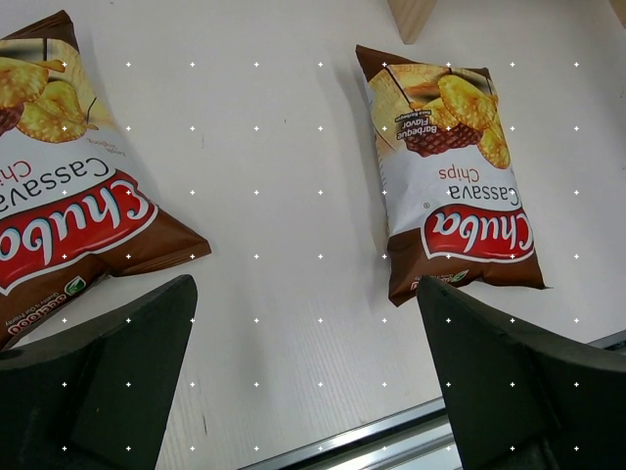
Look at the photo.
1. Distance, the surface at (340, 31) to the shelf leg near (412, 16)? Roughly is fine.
distance from the surface at (340, 31) to the shelf leg near (412, 16) is roughly 9 centimeters
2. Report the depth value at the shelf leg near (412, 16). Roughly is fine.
The distance from the camera to the shelf leg near (412, 16) comes out to 48 centimeters.
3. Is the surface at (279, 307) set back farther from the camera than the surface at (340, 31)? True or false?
false
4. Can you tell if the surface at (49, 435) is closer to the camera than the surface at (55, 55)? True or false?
true
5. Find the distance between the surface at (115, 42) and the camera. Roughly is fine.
The z-distance from the camera to the surface at (115, 42) is 43 centimeters.
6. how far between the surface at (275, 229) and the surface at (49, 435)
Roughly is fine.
Going straight from the surface at (275, 229) to the surface at (49, 435) covers 33 centimeters.
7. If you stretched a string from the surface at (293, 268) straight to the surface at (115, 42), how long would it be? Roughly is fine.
Going straight from the surface at (293, 268) to the surface at (115, 42) covers 33 centimeters.
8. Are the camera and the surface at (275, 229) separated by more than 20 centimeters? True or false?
true
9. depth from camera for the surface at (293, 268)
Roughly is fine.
The distance from the camera to the surface at (293, 268) is 38 centimeters.
